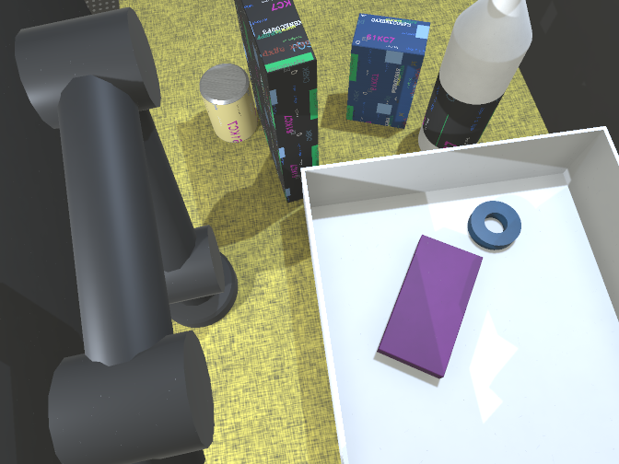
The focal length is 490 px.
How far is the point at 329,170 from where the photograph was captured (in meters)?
0.656

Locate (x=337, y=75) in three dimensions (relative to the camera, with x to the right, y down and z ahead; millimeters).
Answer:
(48, -269, 850)

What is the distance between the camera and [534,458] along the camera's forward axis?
0.622m

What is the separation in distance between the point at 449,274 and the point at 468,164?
155 mm

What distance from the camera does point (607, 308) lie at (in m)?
0.688

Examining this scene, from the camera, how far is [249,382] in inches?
26.19

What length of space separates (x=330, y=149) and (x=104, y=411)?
22.08 inches

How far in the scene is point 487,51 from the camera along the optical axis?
55.8 cm

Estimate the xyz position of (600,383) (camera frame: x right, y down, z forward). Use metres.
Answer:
(0.373, 0.195, 0.653)

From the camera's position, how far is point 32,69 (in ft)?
1.285

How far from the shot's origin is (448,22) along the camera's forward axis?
0.885m

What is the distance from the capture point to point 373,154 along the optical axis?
791 mm

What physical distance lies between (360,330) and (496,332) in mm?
182

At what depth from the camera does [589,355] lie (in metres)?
0.666

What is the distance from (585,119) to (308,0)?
0.532 metres

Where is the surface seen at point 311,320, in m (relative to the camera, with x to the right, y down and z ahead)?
(0.003, 0.125, 0.694)

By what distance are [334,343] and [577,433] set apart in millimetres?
318

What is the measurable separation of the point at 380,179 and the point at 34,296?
2.188 ft
